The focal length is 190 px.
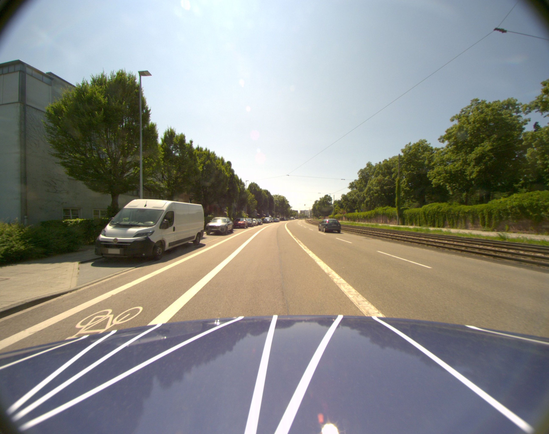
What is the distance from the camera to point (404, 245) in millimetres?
10489

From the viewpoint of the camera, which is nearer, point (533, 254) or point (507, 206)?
point (533, 254)

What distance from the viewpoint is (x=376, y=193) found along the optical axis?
50375 millimetres

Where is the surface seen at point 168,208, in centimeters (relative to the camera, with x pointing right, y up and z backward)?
(-462, 45, -832)

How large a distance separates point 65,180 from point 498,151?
41.7 metres

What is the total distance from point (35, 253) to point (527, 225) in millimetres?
29713

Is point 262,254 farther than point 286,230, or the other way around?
point 286,230

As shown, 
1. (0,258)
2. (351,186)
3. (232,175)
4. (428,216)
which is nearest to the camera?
(0,258)

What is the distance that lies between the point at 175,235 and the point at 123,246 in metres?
2.18

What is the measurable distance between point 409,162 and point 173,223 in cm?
4052

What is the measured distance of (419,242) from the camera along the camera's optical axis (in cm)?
1148

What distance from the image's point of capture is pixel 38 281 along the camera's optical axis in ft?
16.7

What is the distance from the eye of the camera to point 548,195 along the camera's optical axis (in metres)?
13.9

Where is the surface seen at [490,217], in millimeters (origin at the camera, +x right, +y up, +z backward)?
(20236, 171, -18138)

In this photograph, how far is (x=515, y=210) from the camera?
626 inches

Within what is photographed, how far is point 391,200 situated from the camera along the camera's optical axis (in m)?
44.6

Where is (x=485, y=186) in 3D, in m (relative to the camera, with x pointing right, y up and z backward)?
(23.58, 3.65, -21.65)

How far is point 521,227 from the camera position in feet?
51.6

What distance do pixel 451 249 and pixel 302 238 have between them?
7720mm

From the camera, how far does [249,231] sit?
2255cm

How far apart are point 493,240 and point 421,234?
157 inches

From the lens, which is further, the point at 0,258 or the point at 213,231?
the point at 213,231

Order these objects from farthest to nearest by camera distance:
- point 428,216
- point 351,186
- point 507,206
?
point 351,186 > point 428,216 > point 507,206
